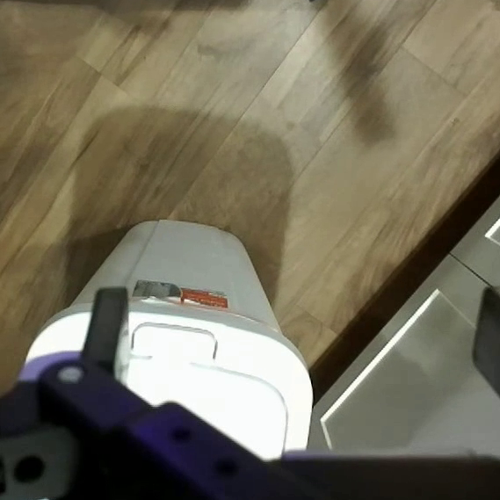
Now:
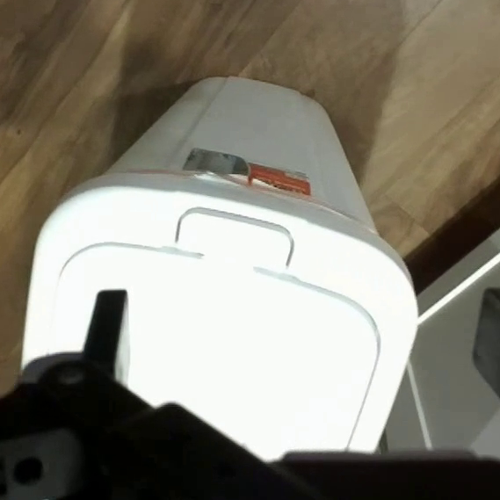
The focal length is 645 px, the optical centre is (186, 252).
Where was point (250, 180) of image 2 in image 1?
[182, 300]
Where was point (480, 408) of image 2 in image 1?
hidden
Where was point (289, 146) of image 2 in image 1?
[211, 272]
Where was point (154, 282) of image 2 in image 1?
hidden
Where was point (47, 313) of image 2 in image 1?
hidden
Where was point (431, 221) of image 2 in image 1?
[337, 324]
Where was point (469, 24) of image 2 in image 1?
[341, 168]
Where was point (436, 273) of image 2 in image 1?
[346, 364]
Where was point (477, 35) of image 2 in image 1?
[348, 176]
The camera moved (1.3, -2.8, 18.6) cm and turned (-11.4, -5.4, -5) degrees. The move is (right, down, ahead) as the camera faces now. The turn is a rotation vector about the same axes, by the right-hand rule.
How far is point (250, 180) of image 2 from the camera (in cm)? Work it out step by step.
Match in image 1: (182, 300)
Lens distortion: small
Without the rotation = (182, 300) rotated by (11.4, 5.4, 5) degrees = (245, 173)
Shift in y = 173 - 180 = -7 px, too small to triangulate
Depth ≈ 53.6 cm
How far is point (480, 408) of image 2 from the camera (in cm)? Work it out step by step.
Match in image 1: hidden, so can't triangulate
Depth ≈ 72.8 cm
